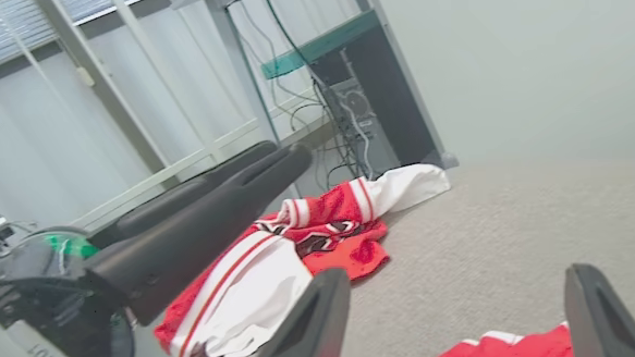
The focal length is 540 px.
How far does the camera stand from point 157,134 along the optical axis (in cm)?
281.5

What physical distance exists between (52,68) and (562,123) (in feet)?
7.593

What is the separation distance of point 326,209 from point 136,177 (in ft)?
7.840

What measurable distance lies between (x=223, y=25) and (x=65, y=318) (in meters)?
1.856

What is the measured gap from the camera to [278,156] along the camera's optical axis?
26.2cm

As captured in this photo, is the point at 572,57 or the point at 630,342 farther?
the point at 572,57

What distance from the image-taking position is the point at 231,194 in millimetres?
252

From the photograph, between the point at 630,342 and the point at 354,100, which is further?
the point at 354,100

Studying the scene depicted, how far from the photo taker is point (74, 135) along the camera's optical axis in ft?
8.562

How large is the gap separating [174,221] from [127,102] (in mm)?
2643

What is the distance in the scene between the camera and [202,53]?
2.959 m

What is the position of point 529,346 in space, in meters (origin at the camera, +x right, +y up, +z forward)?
(0.076, -0.061, 0.181)

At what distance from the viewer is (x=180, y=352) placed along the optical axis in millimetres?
462

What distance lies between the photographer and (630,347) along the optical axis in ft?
0.245

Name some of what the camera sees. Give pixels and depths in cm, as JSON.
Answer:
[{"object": "small label", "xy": [45, 354], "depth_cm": 18.2}]

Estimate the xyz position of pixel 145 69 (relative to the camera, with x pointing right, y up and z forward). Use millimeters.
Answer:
(-766, 491, 2797)

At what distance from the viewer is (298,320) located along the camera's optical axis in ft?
0.306

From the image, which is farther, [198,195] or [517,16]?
[517,16]
